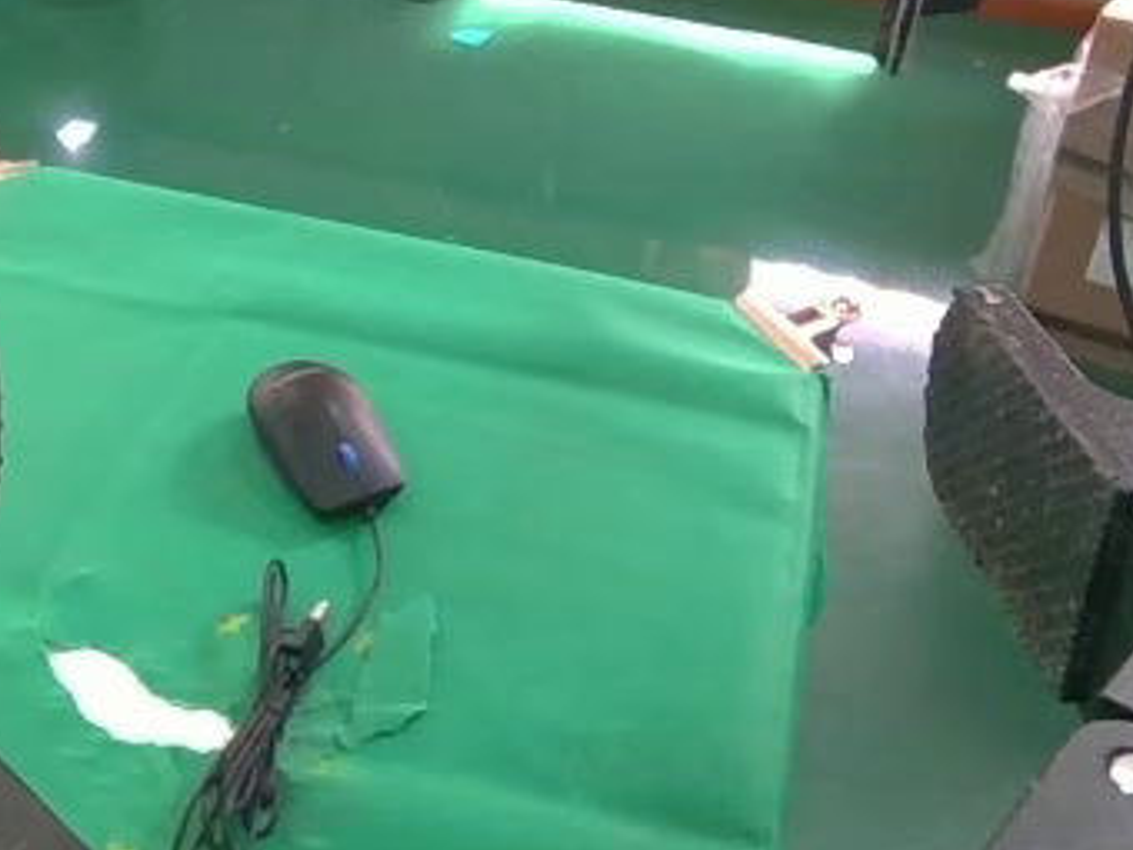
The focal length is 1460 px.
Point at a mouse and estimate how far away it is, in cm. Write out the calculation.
Position in the image: (321, 435)
Endpoints: (278, 475), (372, 400)
Apparent size = √((372 - 278)² + (475 - 400)²) = 120 px
True size ≈ 6.2 cm
Distance = focal length × true size / apparent size = 1460 × 6.2 / 120 = 75.4 cm
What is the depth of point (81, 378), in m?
0.80
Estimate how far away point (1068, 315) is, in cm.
201.7
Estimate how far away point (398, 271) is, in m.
0.90
